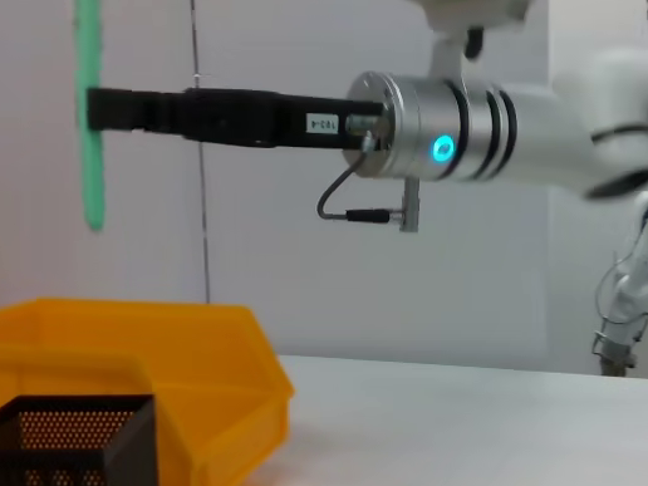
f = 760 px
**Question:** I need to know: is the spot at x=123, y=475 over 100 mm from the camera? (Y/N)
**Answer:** Y.

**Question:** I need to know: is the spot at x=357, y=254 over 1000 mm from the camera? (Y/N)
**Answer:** N.

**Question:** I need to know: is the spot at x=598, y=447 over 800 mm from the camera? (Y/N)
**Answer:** N.

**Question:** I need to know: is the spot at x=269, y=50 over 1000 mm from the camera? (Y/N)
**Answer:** N.

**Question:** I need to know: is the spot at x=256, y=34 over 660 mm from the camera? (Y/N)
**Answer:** Y.

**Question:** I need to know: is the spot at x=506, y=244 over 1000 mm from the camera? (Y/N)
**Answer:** N.

